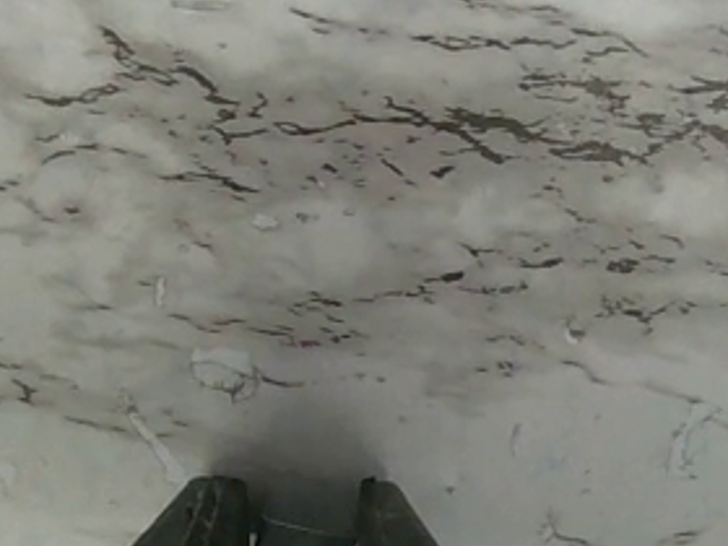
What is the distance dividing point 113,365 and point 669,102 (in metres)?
0.07

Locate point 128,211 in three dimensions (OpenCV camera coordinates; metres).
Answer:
(-0.027, -0.007, 0.130)

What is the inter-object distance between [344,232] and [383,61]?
21mm

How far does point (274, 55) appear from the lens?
0.12 metres

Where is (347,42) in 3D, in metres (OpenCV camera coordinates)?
(-0.002, -0.024, 0.120)

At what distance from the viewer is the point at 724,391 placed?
0.14 meters

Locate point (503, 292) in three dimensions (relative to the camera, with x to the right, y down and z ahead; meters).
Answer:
(0.016, 0.002, 0.134)

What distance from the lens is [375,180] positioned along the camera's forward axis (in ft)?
0.42

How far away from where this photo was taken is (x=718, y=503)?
0.15 meters

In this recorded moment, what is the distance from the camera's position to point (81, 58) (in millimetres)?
122

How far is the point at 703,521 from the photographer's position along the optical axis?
14.9cm

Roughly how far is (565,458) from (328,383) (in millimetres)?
32

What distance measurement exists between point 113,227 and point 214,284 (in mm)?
14

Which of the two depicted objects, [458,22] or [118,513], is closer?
[458,22]

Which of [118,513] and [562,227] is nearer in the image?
[562,227]

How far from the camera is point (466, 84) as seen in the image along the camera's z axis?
122 millimetres

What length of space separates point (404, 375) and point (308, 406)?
0.01m

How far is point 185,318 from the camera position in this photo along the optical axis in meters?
0.14

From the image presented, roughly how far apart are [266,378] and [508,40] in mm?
51

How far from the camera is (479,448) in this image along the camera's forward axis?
5.69 inches
